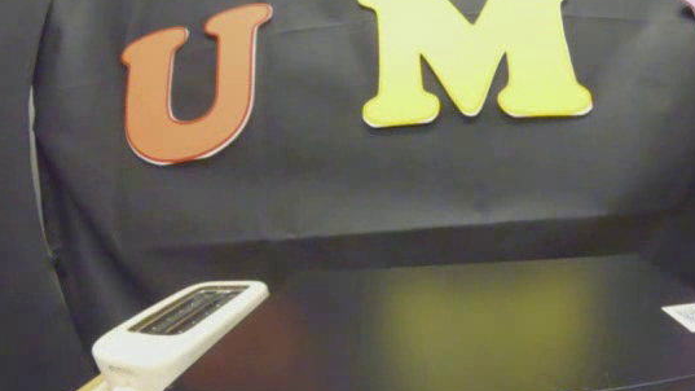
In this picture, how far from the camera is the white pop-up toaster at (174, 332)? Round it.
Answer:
13 inches
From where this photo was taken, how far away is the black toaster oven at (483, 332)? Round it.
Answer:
8 inches
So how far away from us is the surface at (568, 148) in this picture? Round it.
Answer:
20 inches
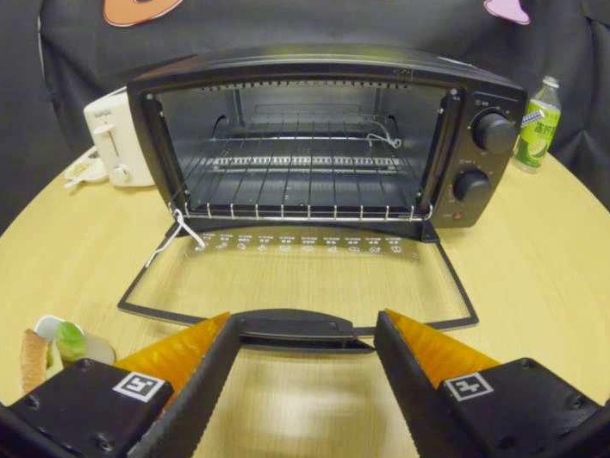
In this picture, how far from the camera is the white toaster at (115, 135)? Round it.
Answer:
11 inches
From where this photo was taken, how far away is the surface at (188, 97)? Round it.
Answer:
9 inches
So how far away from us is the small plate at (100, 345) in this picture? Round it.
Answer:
7 inches
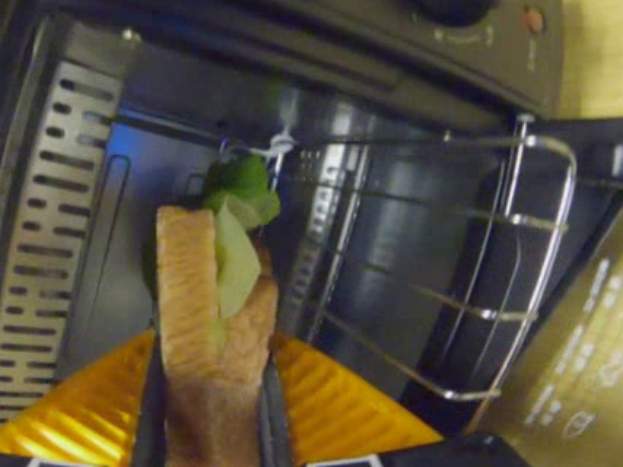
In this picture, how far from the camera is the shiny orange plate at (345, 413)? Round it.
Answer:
4 inches
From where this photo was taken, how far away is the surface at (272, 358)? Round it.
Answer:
5 inches
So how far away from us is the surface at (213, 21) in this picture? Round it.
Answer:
3 inches
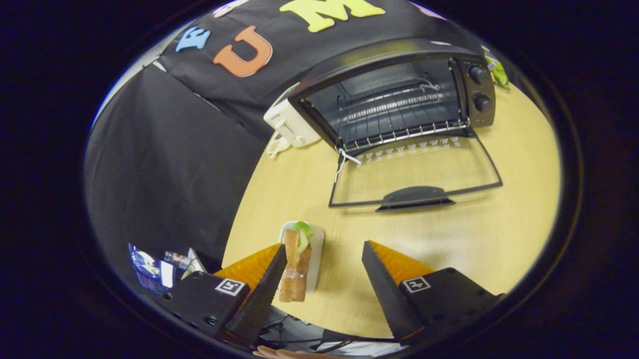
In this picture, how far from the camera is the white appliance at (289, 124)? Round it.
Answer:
15 inches
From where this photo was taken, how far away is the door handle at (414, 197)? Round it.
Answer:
8 inches
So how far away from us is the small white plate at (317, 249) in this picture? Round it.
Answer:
10 inches
